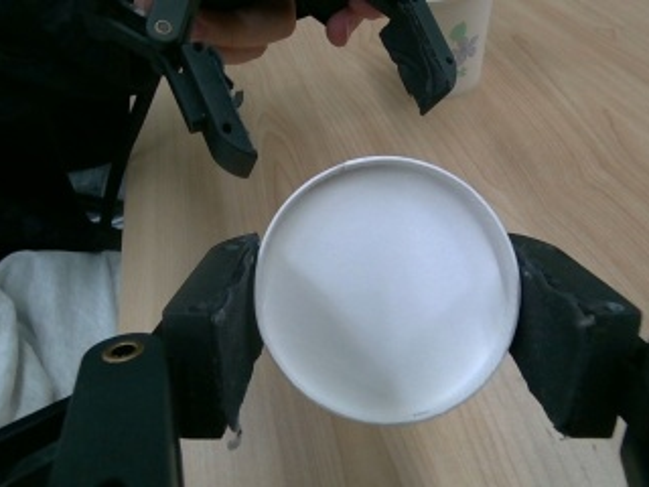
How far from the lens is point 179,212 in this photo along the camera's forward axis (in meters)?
0.335

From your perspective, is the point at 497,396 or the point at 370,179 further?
the point at 497,396

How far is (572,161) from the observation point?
0.271 metres

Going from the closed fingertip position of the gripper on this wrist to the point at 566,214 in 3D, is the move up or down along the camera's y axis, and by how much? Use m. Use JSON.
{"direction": "up", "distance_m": 0.026}

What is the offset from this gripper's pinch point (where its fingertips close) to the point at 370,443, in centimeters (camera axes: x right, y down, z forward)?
(0.8, 8.5, 9.3)

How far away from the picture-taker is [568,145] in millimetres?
280

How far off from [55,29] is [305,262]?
24.5 centimetres

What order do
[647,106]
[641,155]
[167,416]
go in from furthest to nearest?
[647,106] > [641,155] > [167,416]

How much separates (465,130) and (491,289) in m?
0.252

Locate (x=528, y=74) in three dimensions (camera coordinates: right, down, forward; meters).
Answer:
(0.157, -0.130, 0.331)

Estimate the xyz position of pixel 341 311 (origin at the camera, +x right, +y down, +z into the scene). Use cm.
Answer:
(0.4, 1.4, 8.8)

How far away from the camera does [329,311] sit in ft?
0.291

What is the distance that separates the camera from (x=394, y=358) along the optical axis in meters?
0.087

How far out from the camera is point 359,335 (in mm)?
88

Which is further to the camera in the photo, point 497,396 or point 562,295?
point 497,396

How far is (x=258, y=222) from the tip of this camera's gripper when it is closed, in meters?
0.207

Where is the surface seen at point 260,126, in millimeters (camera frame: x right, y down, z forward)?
(-53, -98, 374)

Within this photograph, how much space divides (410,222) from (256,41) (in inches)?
6.56

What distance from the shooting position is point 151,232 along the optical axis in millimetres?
329

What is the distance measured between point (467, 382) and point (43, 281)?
0.325m

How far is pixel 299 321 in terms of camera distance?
0.089 meters

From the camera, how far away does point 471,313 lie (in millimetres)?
86

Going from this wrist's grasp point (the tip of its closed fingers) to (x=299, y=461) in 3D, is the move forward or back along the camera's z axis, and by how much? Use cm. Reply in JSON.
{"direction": "forward", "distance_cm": 9.7}

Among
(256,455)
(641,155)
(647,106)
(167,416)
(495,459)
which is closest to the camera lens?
(167,416)

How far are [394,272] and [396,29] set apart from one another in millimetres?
132

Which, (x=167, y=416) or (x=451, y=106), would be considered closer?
(x=167, y=416)

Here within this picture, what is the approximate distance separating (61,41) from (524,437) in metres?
0.316
